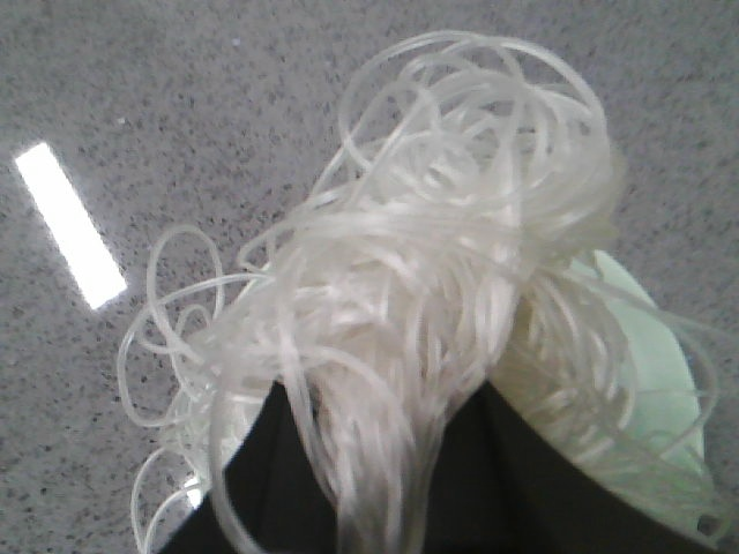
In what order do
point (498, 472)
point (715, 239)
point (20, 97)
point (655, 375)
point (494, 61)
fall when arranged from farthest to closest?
point (20, 97)
point (494, 61)
point (715, 239)
point (655, 375)
point (498, 472)

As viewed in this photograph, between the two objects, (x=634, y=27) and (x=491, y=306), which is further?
(x=634, y=27)

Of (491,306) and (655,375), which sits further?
(655,375)

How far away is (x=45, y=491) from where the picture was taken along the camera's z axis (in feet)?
0.78

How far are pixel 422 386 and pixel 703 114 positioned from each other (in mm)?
267

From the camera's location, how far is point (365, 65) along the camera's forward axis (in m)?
0.34

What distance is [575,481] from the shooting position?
0.250ft

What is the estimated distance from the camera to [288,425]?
0.10 m

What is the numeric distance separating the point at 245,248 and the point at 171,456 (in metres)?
0.10

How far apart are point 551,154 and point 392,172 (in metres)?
0.04

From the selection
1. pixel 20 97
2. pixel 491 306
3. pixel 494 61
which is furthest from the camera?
pixel 20 97

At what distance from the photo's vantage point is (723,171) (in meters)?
0.28

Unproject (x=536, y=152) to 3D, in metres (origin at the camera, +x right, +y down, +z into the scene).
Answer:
(0.040, -0.026, 0.133)

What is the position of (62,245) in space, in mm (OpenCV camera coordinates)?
(-158, -10, 299)

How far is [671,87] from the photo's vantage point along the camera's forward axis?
30.5 cm

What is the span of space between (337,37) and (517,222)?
0.27 m

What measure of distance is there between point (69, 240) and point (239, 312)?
0.17 m

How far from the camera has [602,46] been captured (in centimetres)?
32.6

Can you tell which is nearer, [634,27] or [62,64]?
[634,27]

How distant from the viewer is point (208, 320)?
264mm

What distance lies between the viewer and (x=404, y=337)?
0.11m

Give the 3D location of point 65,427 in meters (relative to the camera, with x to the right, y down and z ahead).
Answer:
(-0.131, 0.071, 0.250)

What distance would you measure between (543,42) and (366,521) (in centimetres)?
31.2
